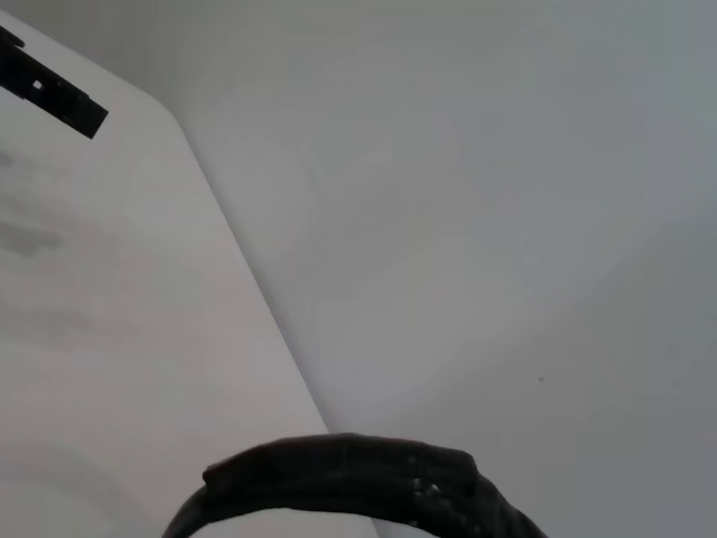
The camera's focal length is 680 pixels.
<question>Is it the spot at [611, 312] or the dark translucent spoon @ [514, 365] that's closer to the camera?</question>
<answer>No dark translucent spoon in this image</answer>
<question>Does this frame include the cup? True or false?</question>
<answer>False</answer>
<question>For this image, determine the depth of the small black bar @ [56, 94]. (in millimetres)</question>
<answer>351</answer>
